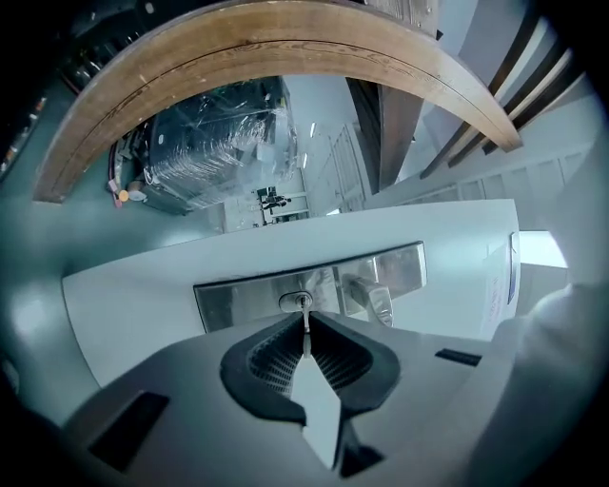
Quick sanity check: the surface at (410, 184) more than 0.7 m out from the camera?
yes
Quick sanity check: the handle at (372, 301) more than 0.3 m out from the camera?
no
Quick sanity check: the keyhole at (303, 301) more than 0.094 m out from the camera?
yes
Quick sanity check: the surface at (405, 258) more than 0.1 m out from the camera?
yes
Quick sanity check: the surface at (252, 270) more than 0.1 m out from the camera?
yes
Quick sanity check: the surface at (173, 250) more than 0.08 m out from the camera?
yes
